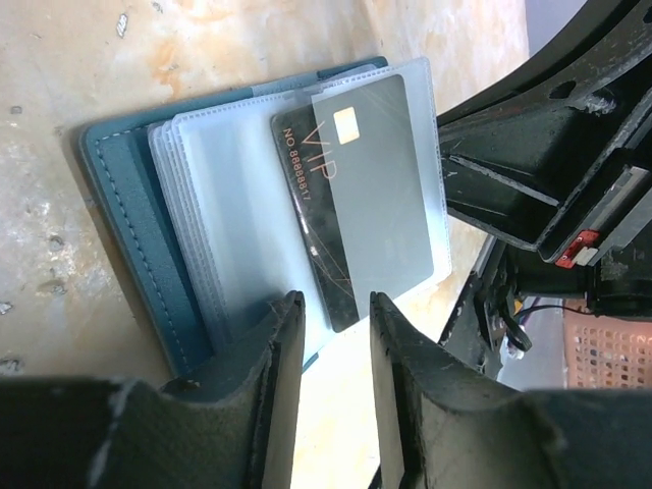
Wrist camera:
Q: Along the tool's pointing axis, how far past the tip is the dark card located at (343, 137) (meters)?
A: 0.045 m
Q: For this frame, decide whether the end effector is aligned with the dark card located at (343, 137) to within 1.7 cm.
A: No
